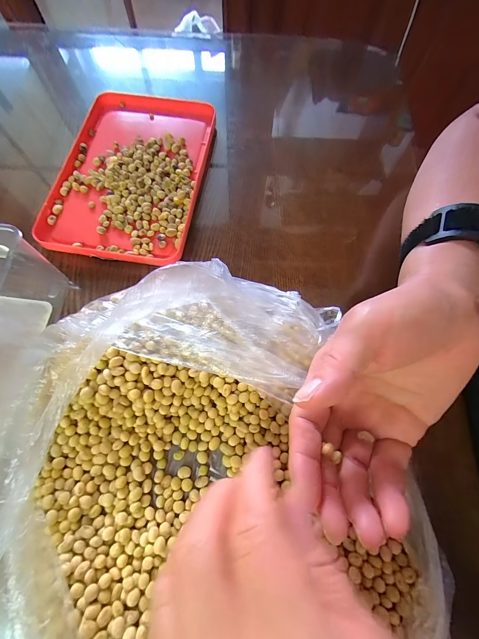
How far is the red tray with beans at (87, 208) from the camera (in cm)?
28.9
